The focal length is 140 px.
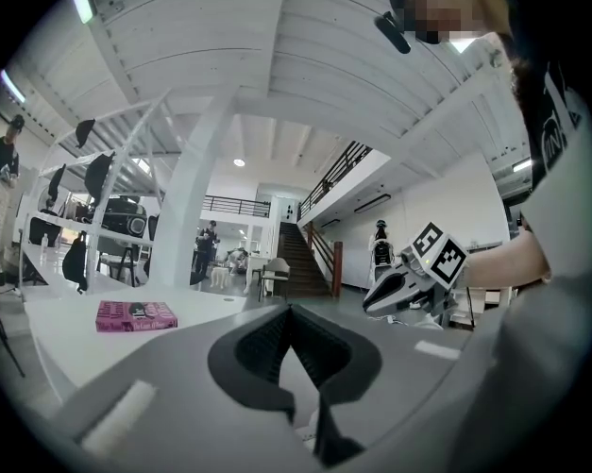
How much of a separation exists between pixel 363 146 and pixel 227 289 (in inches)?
175.35

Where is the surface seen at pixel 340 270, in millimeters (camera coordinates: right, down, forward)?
(1026, 787, 3177)

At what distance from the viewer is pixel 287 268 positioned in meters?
2.590

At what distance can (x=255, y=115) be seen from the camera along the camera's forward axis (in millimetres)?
1291

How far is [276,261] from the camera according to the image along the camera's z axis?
270.4 cm

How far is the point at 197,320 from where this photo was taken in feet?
1.312

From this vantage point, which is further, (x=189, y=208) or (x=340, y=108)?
(x=340, y=108)

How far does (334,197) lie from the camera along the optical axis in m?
3.499

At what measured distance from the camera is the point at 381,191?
3.113 m

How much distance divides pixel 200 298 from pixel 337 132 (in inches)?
83.95

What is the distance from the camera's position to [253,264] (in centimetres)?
269.9

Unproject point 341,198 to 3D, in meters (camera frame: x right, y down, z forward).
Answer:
(1.094, -0.908, 3.286)

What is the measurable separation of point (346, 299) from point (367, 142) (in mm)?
2956

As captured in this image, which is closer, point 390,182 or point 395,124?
point 395,124

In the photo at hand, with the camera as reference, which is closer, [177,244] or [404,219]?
[177,244]

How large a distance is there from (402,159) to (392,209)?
161.6 cm

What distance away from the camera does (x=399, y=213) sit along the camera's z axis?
9.508 feet

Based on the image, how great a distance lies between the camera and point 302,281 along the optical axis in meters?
3.407

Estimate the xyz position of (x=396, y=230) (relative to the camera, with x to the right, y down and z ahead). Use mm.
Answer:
(2348, -125, 2968)

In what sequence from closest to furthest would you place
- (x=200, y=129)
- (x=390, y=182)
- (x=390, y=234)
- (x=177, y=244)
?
1. (x=177, y=244)
2. (x=200, y=129)
3. (x=390, y=182)
4. (x=390, y=234)

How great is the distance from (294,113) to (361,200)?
304.7cm

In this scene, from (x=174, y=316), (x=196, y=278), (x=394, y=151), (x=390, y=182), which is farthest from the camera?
(x=390, y=182)

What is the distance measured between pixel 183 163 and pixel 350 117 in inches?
76.17
